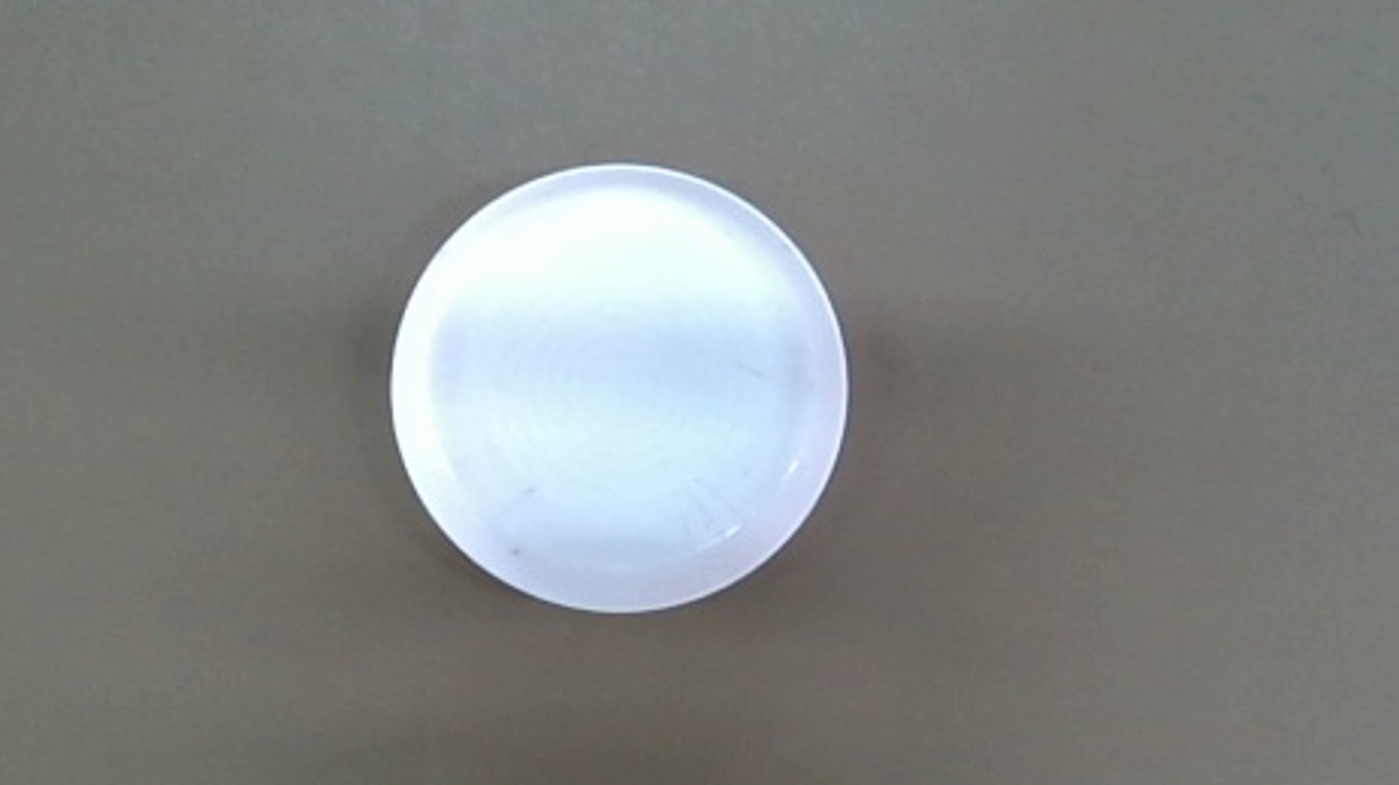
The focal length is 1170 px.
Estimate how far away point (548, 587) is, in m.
0.500
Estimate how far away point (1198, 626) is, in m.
0.524
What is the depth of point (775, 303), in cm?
47.4
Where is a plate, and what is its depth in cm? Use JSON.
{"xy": [617, 354], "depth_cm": 48.1}
